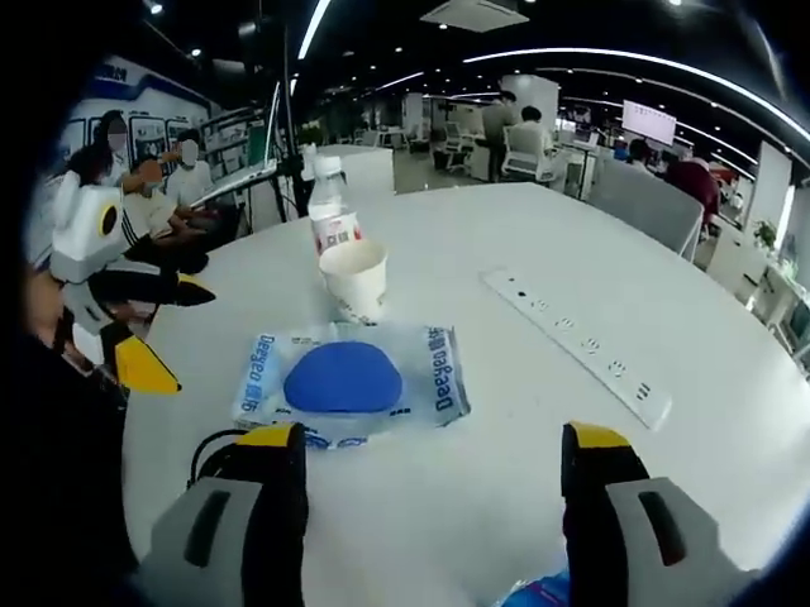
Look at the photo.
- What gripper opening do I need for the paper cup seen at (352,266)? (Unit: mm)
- approx. 61 mm
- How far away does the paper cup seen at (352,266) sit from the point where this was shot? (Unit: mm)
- approx. 285 mm
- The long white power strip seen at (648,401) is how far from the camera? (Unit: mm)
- approx. 204 mm
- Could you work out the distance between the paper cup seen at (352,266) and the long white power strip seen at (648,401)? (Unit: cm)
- approx. 36.1 cm
